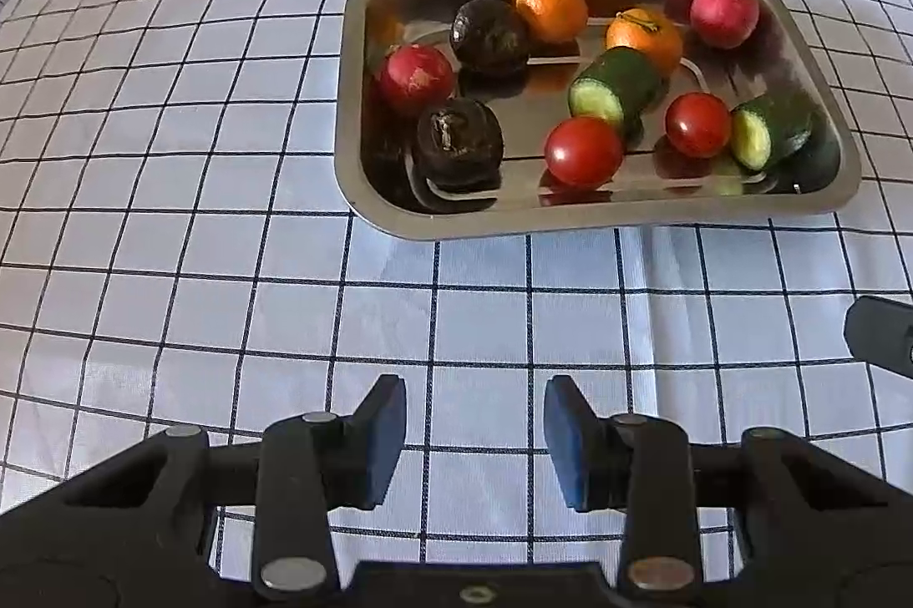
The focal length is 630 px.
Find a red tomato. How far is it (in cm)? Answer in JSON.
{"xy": [582, 150], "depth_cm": 27.8}
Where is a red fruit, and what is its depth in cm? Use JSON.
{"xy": [726, 11], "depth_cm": 32.1}
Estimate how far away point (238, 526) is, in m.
0.218
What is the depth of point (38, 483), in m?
0.219
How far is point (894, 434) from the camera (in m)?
0.238
